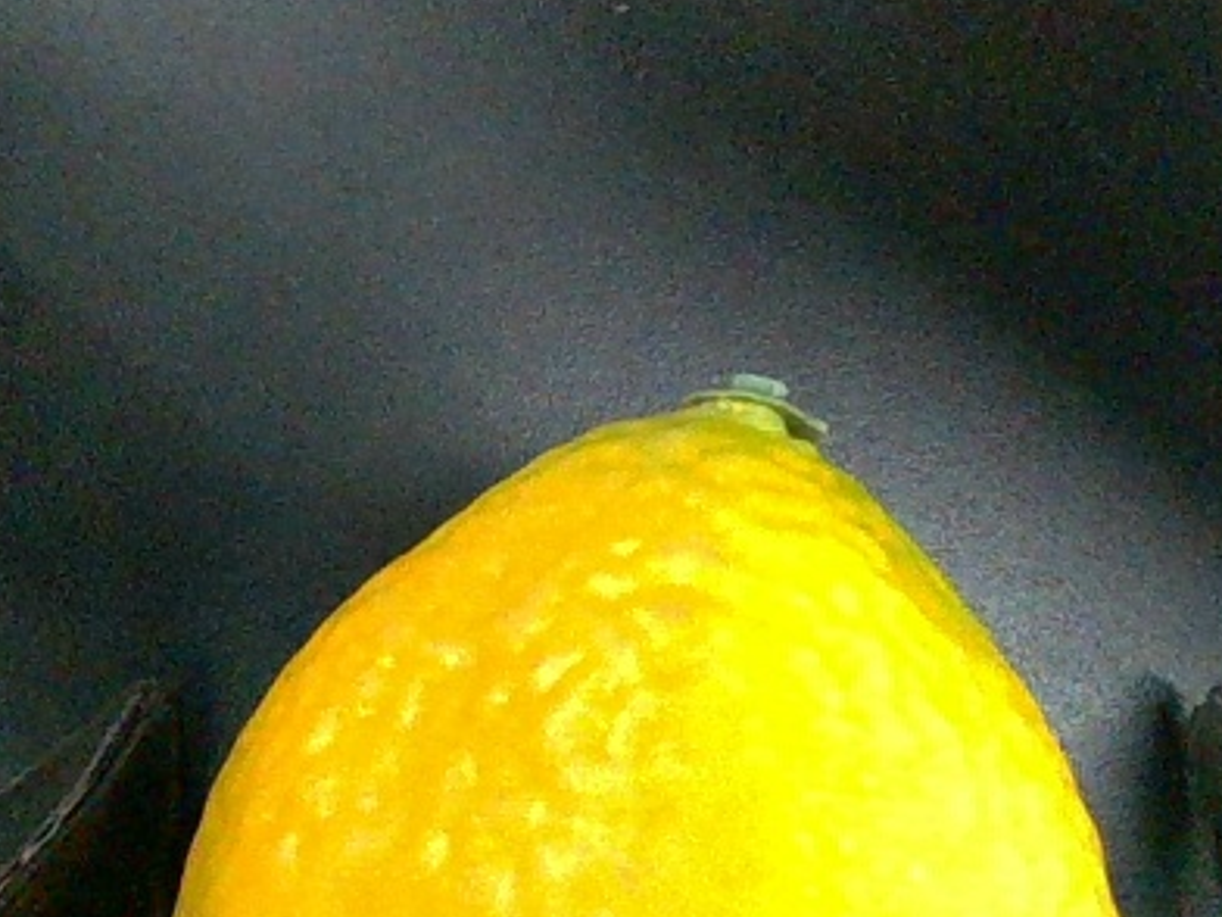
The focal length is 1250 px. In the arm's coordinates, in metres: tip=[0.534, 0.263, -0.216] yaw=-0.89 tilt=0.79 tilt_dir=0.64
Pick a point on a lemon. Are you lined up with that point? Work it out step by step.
Lemon: at (649, 821)
Spot straight below the gripper: (666, 737)
Gap right in the image ≈ -0.006 m
Gap up in the image ≈ -0.006 m
Image right, in the arm's axes = (cos(yaw), sin(yaw)) = (cos(-0.89), sin(-0.89)) = (0.629, -0.777)
Image up, in the arm's axes = (-sin(yaw), cos(yaw)) = (0.777, 0.629)
Move = gap right * image right + gap up * image up = -0.006 * (0.629, -0.777) + (-0.006) * (0.777, 0.629) = (-0.008, 0.001) m
Goal = tip + move = (0.534, 0.263) + (-0.008, 0.001) = (0.526, 0.264) m
Distance to move = sqrt((-0.008)^2 + 0.001^2) = 0.008 m
Lined up (within 0.02 m)? 0.008 < 0.02, so yes
